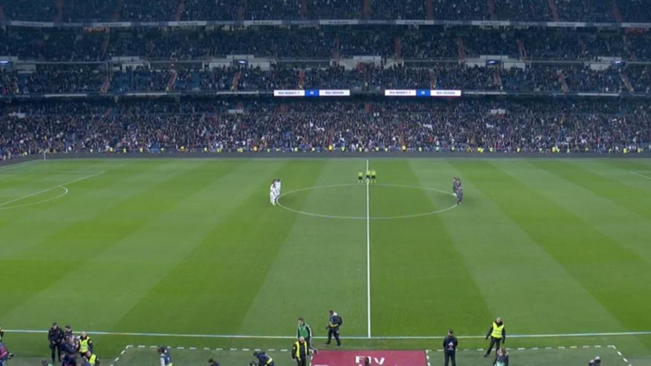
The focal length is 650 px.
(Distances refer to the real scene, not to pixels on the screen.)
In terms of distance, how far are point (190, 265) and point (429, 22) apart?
56262 millimetres

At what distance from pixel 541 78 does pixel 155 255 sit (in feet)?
195

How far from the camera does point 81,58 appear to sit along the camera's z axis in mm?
77750

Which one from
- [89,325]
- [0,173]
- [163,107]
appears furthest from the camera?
[163,107]

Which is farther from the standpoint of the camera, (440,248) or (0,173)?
(0,173)

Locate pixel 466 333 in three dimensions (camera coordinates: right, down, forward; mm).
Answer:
(4324, 4636, 19891)

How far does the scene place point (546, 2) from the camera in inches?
3093

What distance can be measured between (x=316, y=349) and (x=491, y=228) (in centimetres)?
1606

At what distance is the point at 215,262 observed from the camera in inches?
1067

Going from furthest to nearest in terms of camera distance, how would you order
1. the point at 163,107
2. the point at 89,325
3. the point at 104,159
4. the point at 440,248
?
the point at 163,107 > the point at 104,159 > the point at 440,248 > the point at 89,325

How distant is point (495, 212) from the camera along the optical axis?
36.0m

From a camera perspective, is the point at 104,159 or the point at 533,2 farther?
the point at 533,2

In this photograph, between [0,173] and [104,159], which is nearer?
[0,173]

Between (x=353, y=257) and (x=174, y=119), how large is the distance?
173 feet

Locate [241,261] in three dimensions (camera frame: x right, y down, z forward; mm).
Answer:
(-3502, 3289, 27141)

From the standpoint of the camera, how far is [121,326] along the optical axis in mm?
20719

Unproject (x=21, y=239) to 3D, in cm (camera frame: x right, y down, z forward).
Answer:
(-1462, 271, 3120)

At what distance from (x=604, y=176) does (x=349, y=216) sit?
24.8 m

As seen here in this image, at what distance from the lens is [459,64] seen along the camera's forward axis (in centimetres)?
7762

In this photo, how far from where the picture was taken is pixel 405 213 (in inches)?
1422

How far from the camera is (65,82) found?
74750mm

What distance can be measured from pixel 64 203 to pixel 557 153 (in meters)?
47.3

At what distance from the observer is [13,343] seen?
19.6 metres
